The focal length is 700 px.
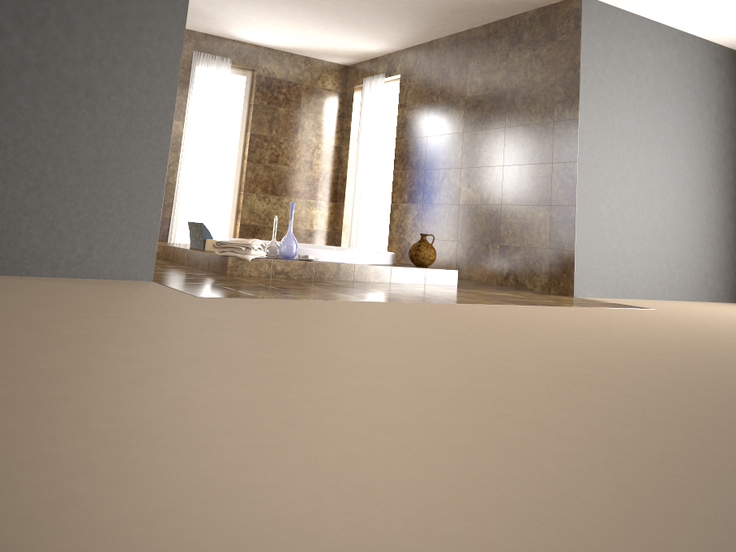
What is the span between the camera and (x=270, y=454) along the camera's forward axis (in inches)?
45.8

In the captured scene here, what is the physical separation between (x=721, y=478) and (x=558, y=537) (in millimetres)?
460

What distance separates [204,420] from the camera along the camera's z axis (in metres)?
1.31

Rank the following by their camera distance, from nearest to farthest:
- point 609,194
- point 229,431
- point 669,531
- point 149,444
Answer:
point 669,531 < point 149,444 < point 229,431 < point 609,194

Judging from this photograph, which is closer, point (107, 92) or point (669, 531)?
point (669, 531)

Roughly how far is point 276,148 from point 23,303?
5.99m

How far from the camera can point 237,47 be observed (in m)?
7.94

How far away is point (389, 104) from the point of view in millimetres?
8713

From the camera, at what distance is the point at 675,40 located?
6.31m

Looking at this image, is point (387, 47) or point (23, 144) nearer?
point (23, 144)

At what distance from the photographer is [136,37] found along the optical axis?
3.68 m

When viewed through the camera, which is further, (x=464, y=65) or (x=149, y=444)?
(x=464, y=65)

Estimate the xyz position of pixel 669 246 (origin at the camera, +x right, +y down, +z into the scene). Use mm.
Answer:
(2670, -267, 6368)

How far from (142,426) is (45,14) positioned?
118 inches

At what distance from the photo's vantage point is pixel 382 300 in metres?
3.95

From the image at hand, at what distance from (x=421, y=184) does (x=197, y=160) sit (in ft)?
8.34

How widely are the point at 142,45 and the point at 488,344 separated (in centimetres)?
251

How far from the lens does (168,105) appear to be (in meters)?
3.82

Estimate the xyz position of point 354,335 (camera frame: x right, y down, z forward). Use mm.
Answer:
(-47, 195, 2531)

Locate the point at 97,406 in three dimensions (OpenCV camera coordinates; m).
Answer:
(-0.49, 0.23, 1.34)

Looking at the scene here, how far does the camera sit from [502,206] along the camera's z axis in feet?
21.0

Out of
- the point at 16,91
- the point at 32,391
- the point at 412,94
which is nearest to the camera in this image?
the point at 32,391

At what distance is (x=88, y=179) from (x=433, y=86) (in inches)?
177
